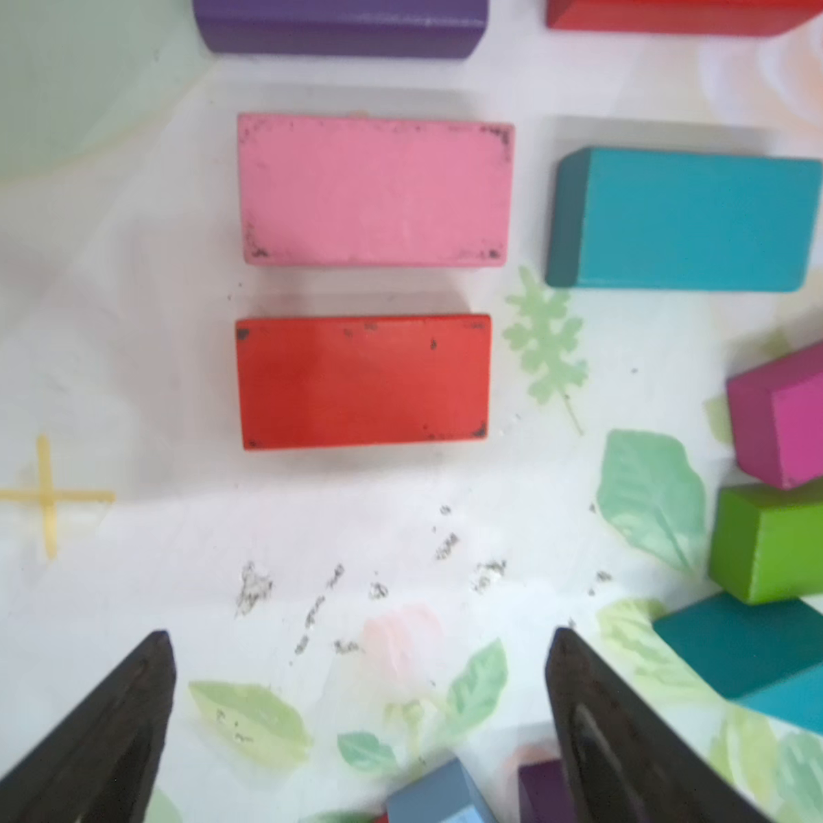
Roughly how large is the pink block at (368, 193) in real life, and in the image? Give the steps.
Real size: about 5.9 cm
Opposite edges: (240, 189), (509, 198)
Size in the image = sqrt((509 - 240)^2 + (198 - 189)^2) = 269 px
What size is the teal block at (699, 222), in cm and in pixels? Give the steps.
Real size: about 6.3 cm
Opposite edges: (553, 216), (813, 228)
Size in the image = sqrt((813 - 553)^2 + (228 - 216)^2) = 260 px
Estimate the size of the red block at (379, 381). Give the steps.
Real size: about 6.0 cm
Opposite edges: (239, 384), (488, 379)
Size in the image = sqrt((488 - 239)^2 + (384 - 379)^2) = 249 px
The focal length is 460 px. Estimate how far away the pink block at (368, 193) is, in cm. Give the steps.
Depth = focal length * real size / size in the image = 460 * 5.9 / 269 = 10.1 cm
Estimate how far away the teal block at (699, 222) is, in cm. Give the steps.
Depth = focal length * real size / size in the image = 460 * 6.3 / 260 = 11.1 cm
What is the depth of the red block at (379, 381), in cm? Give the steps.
Depth = focal length * real size / size in the image = 460 * 6.0 / 249 = 11.1 cm
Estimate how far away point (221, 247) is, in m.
0.115
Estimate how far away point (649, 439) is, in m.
0.137
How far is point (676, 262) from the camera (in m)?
0.110
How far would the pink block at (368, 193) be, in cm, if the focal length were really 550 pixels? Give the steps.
Depth = focal length * real size / size in the image = 550 * 5.9 / 269 = 12.1 cm
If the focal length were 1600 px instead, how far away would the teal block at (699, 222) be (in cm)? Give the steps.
Depth = focal length * real size / size in the image = 1600 * 6.3 / 260 = 38.8 cm
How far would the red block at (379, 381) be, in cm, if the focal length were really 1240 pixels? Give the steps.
Depth = focal length * real size / size in the image = 1240 * 6.0 / 249 = 29.9 cm
